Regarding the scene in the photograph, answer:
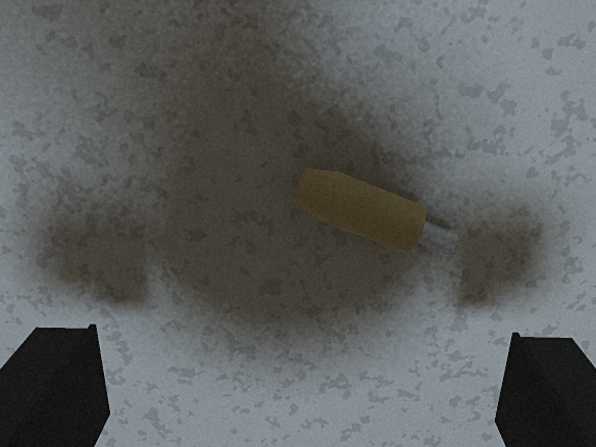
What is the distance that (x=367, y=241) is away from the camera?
0.427ft

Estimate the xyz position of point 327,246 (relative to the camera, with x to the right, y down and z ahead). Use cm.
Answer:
(0.7, 0.6, 13.1)

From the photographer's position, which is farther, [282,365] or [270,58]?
[282,365]

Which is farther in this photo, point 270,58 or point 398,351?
point 398,351

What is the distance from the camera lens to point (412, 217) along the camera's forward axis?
0.383ft

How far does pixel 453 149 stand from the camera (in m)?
0.122

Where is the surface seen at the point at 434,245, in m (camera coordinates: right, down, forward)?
(0.031, 0.005, 0.122)

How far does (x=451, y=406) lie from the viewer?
15.0cm

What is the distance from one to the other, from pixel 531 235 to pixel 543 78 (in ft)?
0.124

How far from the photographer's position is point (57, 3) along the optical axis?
11.0 cm

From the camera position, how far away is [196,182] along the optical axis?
12.4 centimetres

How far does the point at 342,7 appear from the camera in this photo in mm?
110

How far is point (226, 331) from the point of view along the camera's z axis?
140mm

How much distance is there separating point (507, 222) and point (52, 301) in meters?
0.116

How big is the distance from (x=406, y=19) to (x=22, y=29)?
0.080 metres

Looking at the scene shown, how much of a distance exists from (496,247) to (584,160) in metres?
0.028

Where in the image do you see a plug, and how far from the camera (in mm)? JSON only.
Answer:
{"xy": [370, 211], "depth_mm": 115}
